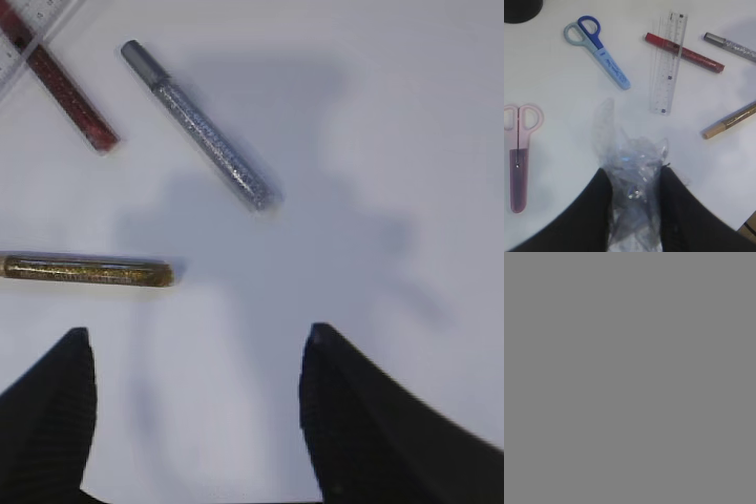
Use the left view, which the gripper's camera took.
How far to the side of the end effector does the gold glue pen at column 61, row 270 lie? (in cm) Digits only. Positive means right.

-7.4

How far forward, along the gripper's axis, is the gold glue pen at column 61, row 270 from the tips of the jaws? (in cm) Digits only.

16.4

